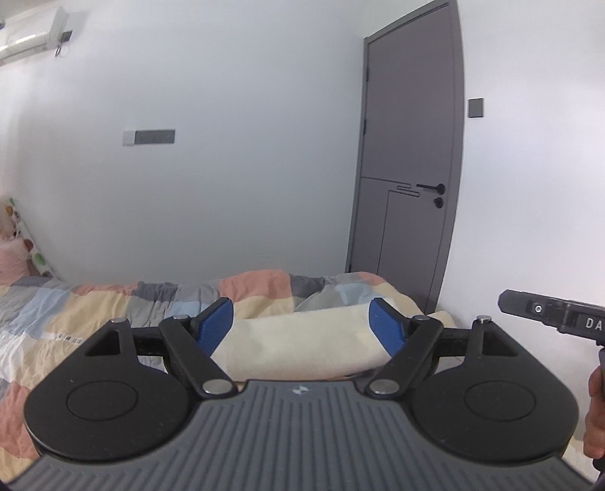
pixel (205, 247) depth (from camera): 1.95 m
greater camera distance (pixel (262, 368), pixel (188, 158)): Pixel (188, 158)
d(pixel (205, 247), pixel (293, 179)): 0.79 m
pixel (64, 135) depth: 1.37 m
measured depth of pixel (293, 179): 2.07 m
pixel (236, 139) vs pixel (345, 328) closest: Pixel (345, 328)
